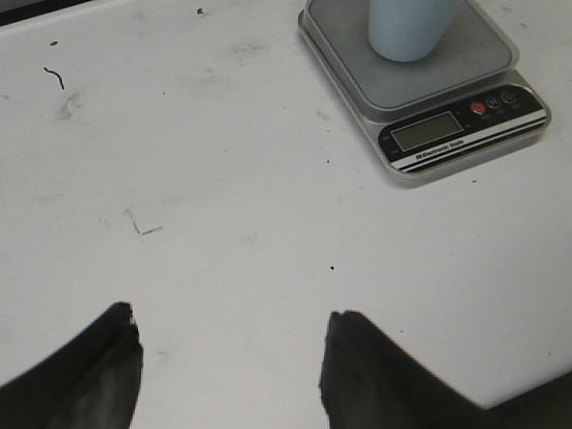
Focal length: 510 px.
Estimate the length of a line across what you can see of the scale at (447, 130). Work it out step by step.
True span ≈ 14.6 cm
Edges: (354, 112), (494, 25)
Span in pixels = √((494 − 354)² + (112 − 25)²) = 165 px
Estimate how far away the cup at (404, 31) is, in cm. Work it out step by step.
True span ≈ 5.9 cm
Edges: (368, 31), (444, 31)
Span in pixels = 444 − 368 = 76 px
Depth = focal length × true span / span in pixels = 510 × 5.9 / 76 = 39.6 cm
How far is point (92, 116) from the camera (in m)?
0.457
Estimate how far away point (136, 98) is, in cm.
46.5
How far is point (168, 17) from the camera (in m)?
0.512
